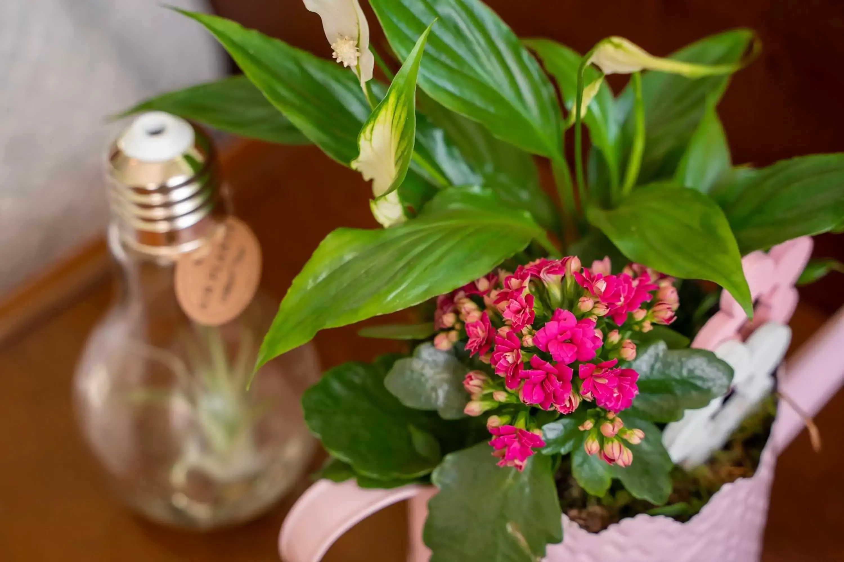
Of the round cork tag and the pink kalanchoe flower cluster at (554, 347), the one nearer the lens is the pink kalanchoe flower cluster.
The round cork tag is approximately 3 cm in width.
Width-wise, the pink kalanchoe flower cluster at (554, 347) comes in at 6 cm.
